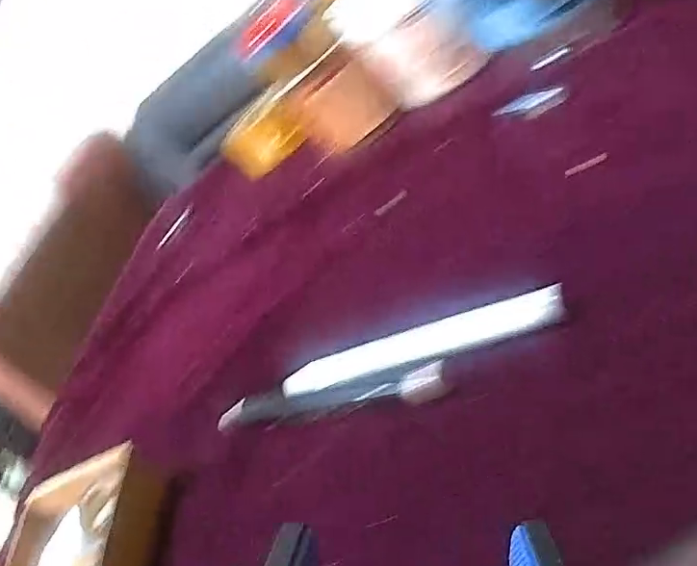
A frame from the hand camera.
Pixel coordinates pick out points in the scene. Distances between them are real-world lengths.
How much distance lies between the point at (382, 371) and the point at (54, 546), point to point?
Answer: About 29.3cm.
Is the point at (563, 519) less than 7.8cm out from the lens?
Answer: No.
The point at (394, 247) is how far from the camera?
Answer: About 34.5cm.
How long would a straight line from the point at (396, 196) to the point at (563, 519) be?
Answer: About 25.3cm.
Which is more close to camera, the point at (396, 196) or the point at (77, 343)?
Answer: The point at (396, 196).
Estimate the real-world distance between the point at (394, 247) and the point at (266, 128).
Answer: About 30.7cm.
